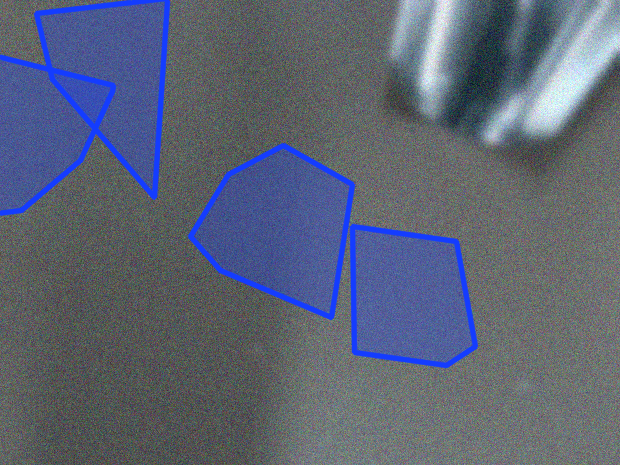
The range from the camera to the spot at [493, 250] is thirty-two centimetres.
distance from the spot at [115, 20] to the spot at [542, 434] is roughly twenty-three centimetres
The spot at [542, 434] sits thirty-two centimetres from the camera.
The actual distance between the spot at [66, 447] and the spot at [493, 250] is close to eighteen centimetres.
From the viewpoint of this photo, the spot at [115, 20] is thirty-three centimetres away.
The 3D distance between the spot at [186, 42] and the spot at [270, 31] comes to three centimetres.
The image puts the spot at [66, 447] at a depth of thirty-four centimetres.
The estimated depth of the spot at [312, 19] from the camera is thirty-two centimetres.
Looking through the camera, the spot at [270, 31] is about thirty-three centimetres away.
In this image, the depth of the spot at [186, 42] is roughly thirty-three centimetres.
